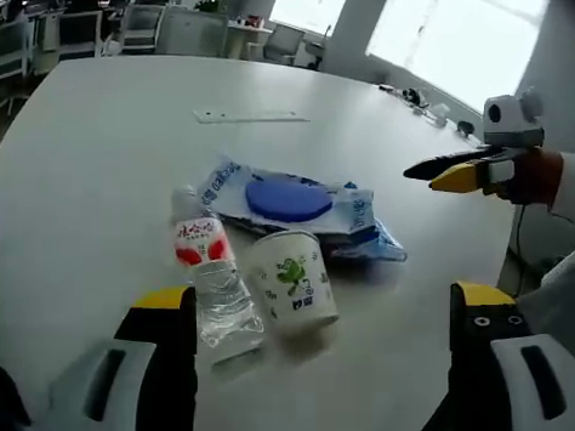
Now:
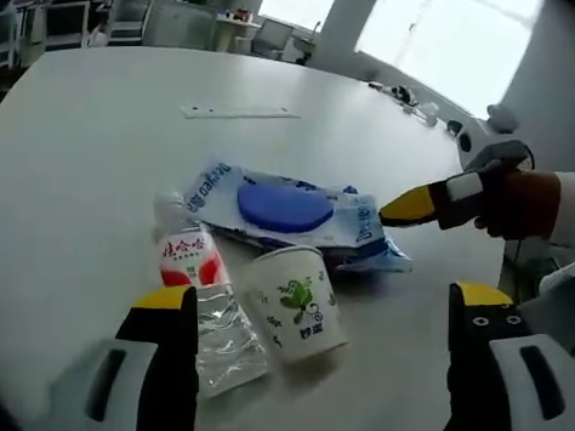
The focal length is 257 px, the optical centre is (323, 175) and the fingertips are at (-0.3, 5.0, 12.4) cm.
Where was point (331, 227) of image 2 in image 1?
[330, 218]
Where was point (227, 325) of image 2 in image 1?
[229, 295]
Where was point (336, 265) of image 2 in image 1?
[332, 250]
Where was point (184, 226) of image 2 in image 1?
[198, 214]
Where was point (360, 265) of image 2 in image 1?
[354, 251]
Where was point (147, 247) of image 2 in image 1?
[163, 234]
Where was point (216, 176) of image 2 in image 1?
[227, 174]
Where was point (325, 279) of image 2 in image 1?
[318, 260]
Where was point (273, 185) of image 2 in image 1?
[279, 181]
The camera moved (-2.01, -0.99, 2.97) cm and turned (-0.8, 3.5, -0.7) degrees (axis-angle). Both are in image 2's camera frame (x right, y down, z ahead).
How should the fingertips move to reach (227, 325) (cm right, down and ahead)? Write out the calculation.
Match in image 1: (229, 295)
Lens distortion: too large to triangulate
Depth by eye ≈ 13.7 cm
Right of the camera ≈ -6.2 cm
Down from the camera ≈ 9.7 cm
Offset = (right, down, depth) - fingertips = (-6.2, 9.7, 13.7) - (-0.3, 5.0, 12.4) = (-5.9, 4.7, 1.3) cm
Would the fingertips close on that exact spot? no
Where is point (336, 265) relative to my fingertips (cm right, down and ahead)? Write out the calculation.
Match in image 1: (332, 250)
Lens distortion: small
With the camera's turn undone = (332, 250) rotated by (0.8, -3.5, 0.7) degrees = (315, 246)
Shift in x = 315 - 336 = -21 px
Pixels from centre = 315 - 323 = -8 px
Depth = (focal length · move right - pixels from centre · move ahead) / shift = (257 · (-2.01) - (-8) · 2.97) / (-21) = (-516.57 - (-23.76)) / (-21) = -492.81 / (-21) = 23.5 cm
Right of the camera ≈ 1.3 cm
Down from the camera ≈ 8.6 cm
Offset = (right, down, depth) - fingertips = (1.3, 8.6, 23.5) - (-0.3, 5.0, 12.4) = (1.6, 3.6, 11.1) cm
Would the fingertips close on that exact spot? no
